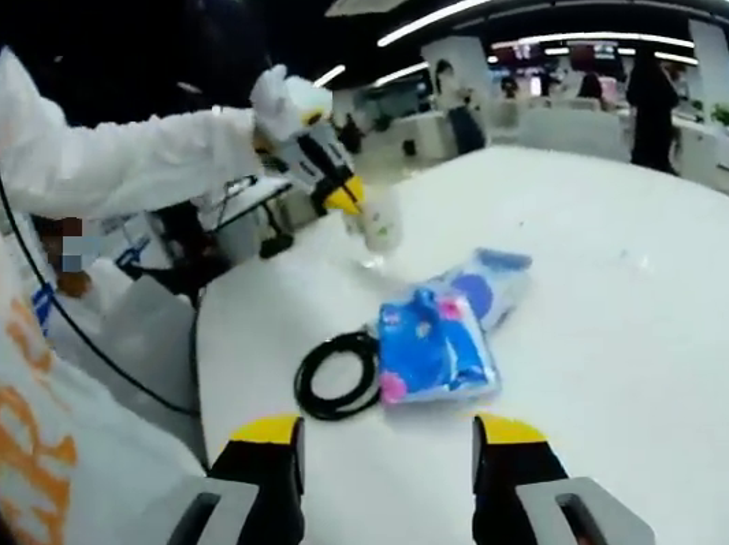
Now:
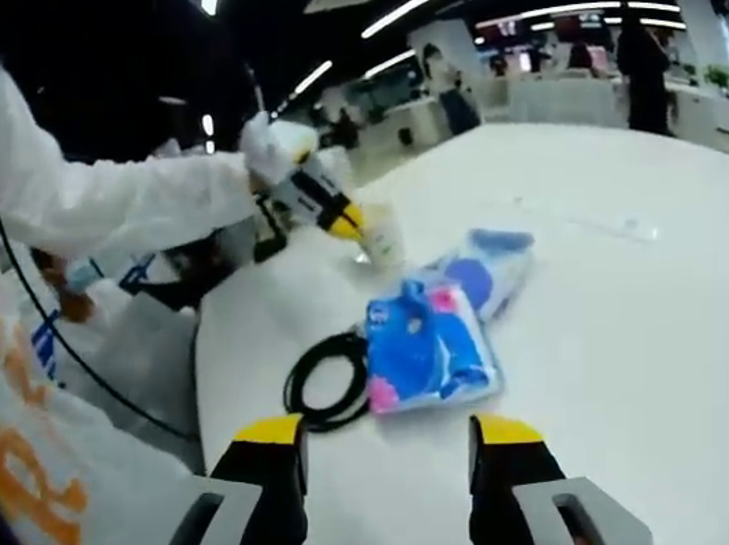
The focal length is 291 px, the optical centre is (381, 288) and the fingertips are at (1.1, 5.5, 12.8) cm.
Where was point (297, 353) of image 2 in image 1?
[307, 347]
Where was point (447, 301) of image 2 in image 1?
[453, 309]
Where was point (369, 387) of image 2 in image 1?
[380, 379]
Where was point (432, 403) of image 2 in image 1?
[440, 396]
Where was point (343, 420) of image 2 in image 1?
[353, 410]
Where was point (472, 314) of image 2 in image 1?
[475, 323]
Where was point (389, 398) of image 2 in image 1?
[399, 389]
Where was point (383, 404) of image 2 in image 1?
[394, 395]
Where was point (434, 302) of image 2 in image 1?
[441, 309]
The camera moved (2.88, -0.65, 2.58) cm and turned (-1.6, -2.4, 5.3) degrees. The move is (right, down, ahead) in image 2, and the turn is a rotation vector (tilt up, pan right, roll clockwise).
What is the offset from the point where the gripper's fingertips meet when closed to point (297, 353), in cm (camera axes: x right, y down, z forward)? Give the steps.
Match in image 1: (307, 347)
Lens distortion: small
Without the rotation = (307, 347) rotated by (1.6, 2.4, -5.3) degrees = (325, 344)
Shift in x = 325 − 297 = 28 px
Pixels from centre = 325 − 381 = -56 px
Depth = (focal length × move right − pixels from centre × move ahead) ÷ shift = (291 × 2.88 − (-56) × 2.58) ÷ 28 = (838.08 − (-144.48)) ÷ 28 = 982.56 ÷ 28 = 35.1 cm
Right of the camera ≈ -10.6 cm
Down from the camera ≈ 8.2 cm
From the fingertips = (right, down, depth) − fingertips = (-10.6, 8.2, 35.1) − (1.1, 5.5, 12.8) = (-11.7, 2.7, 22.3) cm
Between the fingers? no
